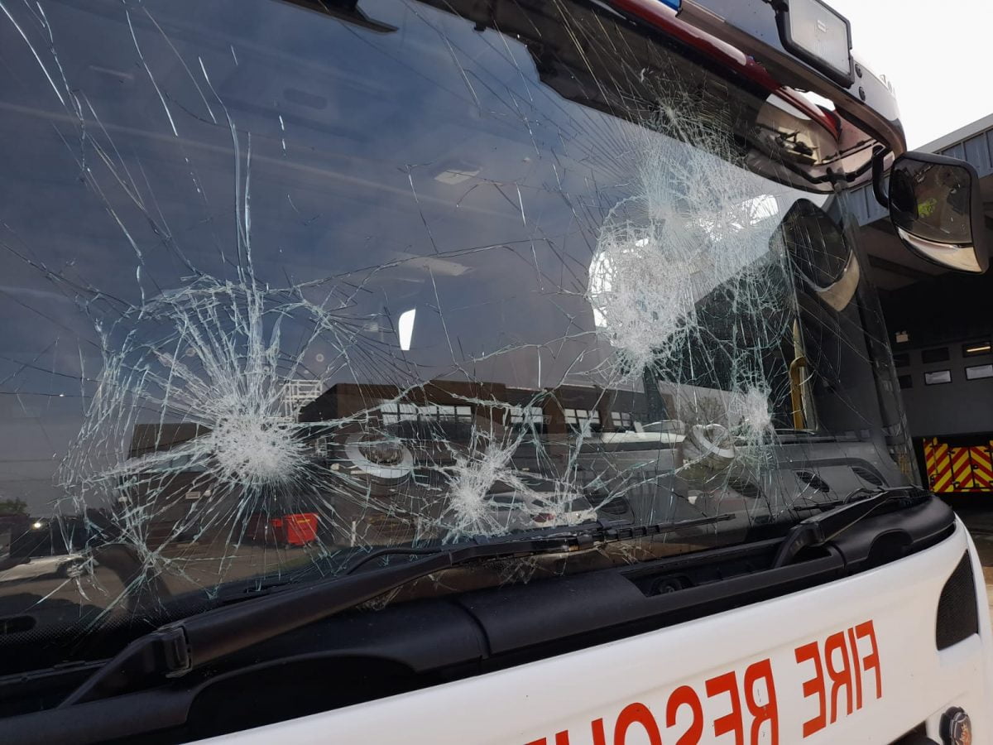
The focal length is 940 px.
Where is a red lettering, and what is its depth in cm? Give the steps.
Pixel: (838, 672)
Opposite edges: (833, 723), (835, 634)
Apparent size = sqrt((835 - 833)^2 + (723 - 634)^2) = 89 px
Real size ≈ 15.3 cm
Distance from the camera = focal length * real size / apparent size = 940 * 15.3 / 89 = 161.6 cm
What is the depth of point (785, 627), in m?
1.574
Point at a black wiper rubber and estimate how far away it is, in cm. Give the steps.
Pixel: (322, 604)
Opposite edges: (64, 704), (729, 515)
Apparent size = sqrt((729 - 64)^2 + (704 - 515)^2) = 691 px
Real size ≈ 91.9 cm
Distance from the camera = focal length * real size / apparent size = 940 * 91.9 / 691 = 125.0 cm
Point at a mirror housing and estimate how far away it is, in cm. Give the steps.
Pixel: (939, 210)
Opposite edges: (905, 153), (976, 273)
Apparent size = sqrt((976 - 905)^2 + (273 - 153)^2) = 139 px
Real size ≈ 32.4 cm
Distance from the camera = focal length * real size / apparent size = 940 * 32.4 / 139 = 219.1 cm
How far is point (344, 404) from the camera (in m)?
1.430
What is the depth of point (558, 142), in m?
1.758
